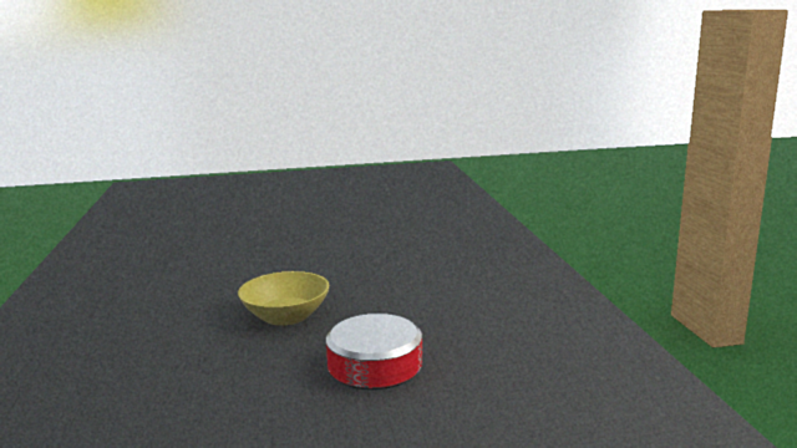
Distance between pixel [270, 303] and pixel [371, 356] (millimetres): 209 millimetres
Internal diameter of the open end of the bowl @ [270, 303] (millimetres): 90 millimetres
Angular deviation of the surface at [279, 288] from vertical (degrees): 37°
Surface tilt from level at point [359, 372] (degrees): 90°
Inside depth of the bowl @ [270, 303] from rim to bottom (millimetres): 24 millimetres
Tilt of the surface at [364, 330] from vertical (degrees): 90°
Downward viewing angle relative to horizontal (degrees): 18°
